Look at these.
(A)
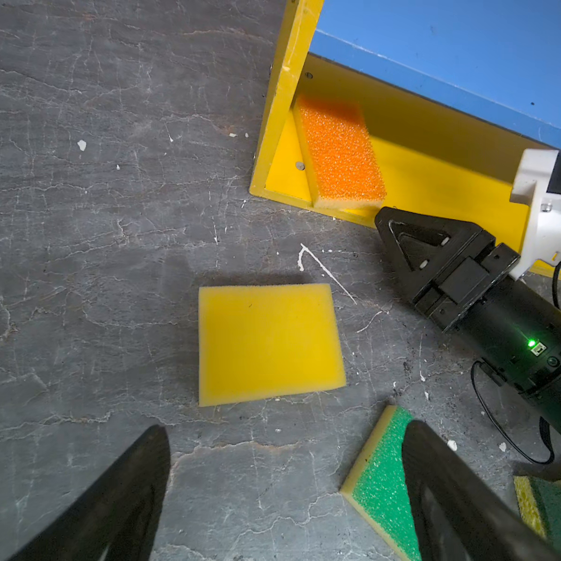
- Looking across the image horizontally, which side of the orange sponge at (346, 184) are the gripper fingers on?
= left
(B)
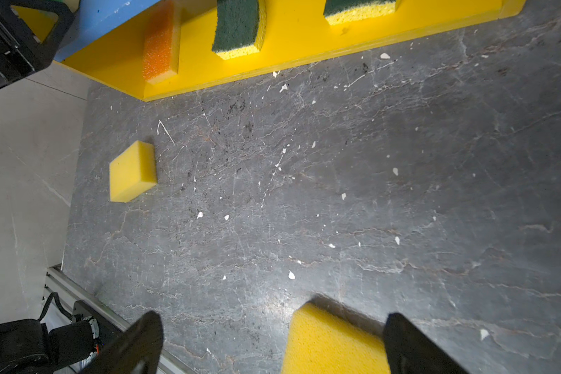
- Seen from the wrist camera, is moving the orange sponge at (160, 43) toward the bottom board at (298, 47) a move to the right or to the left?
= right
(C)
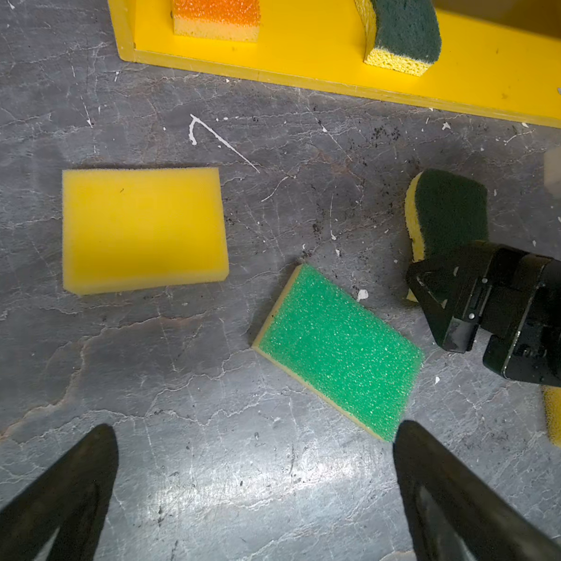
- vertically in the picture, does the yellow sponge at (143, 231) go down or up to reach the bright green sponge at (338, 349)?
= down
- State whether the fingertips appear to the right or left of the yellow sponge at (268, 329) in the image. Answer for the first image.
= right
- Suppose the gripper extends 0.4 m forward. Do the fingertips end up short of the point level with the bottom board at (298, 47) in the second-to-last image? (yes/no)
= no
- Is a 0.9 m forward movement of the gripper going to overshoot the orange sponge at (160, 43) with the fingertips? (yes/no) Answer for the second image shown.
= yes
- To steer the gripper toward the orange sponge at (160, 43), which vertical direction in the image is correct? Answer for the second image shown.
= up
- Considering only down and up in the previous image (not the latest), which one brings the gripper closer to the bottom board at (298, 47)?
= up
